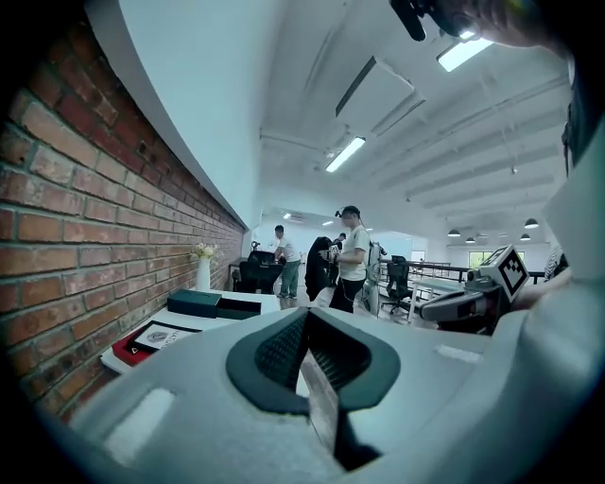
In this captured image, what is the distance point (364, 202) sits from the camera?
153.83 inches

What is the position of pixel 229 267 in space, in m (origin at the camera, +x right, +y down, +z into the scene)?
(-1.139, 0.435, 2.007)

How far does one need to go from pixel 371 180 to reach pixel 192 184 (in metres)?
4.355

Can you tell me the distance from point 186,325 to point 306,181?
12.157ft

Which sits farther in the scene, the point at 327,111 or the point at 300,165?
the point at 300,165

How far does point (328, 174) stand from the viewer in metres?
3.690

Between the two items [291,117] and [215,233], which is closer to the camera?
[215,233]

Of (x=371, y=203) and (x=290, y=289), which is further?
(x=371, y=203)

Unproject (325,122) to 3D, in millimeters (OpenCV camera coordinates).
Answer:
(358, -1920, 1956)

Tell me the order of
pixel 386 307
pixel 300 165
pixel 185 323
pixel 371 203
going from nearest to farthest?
pixel 185 323 → pixel 386 307 → pixel 300 165 → pixel 371 203

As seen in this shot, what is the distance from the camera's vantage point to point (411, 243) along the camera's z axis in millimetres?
4546

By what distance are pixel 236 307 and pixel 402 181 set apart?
14.558 feet

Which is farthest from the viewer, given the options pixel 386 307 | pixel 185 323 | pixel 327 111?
pixel 386 307

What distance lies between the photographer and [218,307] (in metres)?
0.581

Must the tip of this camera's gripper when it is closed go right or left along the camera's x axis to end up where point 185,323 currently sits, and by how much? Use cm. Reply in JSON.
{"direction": "left", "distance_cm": 49.5}

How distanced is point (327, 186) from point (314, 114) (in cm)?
201.2

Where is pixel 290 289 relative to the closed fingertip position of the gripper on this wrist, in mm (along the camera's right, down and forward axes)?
(-298, 1065, 2889)

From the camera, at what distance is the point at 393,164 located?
2.756 metres

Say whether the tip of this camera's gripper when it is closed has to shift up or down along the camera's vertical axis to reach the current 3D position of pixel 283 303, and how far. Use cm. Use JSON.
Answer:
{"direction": "down", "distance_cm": 123.5}

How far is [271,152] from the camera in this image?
2763 mm

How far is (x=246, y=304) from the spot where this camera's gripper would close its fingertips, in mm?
741

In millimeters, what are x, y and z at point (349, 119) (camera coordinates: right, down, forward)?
(580, -1529, 1468)

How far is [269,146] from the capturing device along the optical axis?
2.568 meters

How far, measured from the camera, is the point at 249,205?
2363 mm

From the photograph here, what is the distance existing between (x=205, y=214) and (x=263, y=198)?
8.491 ft

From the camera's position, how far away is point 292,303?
104.86 inches

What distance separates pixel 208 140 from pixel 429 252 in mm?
6441
